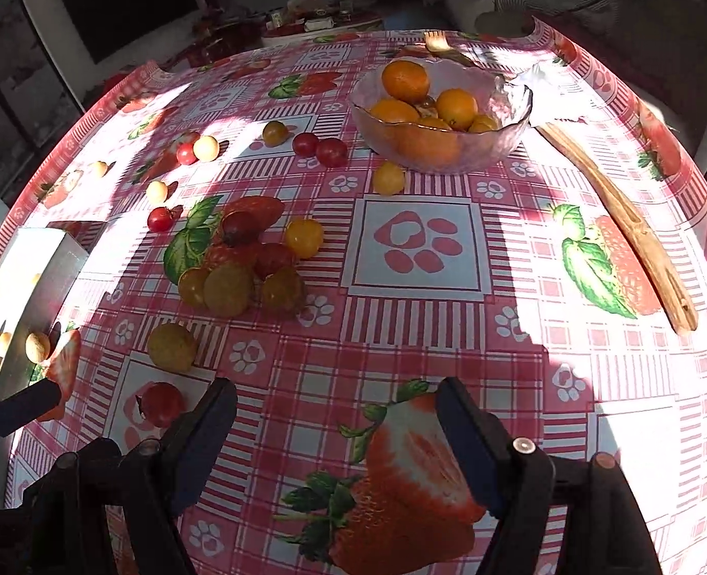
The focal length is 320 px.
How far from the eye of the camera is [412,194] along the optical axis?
0.188 metres

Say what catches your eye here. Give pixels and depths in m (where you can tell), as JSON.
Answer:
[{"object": "tomato", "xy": [162, 403], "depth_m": 0.119}, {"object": "glass bowl", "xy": [508, 119]}, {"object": "wooden utensil", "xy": [621, 217]}]

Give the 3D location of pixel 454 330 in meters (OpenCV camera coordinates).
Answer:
(0.046, 0.019, 0.138)

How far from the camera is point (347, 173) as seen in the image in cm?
20.7

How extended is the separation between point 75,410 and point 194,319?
0.116 meters

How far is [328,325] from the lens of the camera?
14.9cm

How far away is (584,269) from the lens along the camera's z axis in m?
0.144

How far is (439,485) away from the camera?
0.341ft

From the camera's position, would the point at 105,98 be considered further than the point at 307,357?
Yes

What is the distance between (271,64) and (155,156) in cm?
24.4

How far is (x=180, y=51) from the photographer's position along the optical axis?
2.080 metres

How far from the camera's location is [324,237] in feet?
0.583

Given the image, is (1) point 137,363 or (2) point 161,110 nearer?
(1) point 137,363

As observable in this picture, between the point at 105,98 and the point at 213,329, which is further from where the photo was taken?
the point at 105,98

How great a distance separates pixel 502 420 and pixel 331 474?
7.5cm

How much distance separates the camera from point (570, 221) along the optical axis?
162 mm

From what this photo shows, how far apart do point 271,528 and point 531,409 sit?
4.81 inches

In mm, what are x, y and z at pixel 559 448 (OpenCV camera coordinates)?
(91, 68, 102)
